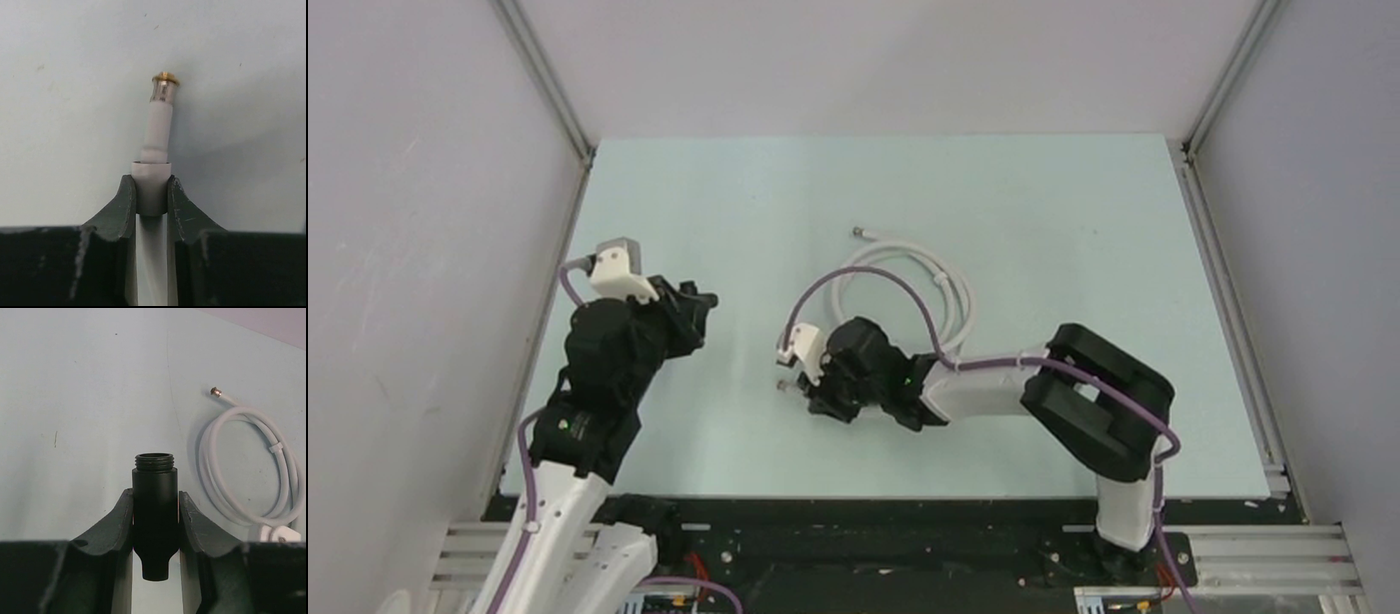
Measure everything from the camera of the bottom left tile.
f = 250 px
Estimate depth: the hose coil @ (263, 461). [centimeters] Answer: About 48.5 cm from the camera.
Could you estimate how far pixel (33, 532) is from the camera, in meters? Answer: Depth: 0.303 m.
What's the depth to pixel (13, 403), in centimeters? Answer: About 35.1 cm from the camera.
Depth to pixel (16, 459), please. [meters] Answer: Looks like 0.326 m.
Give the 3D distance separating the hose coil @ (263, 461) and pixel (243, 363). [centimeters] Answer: roughly 24.7 cm
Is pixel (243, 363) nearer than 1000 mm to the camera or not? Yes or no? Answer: yes
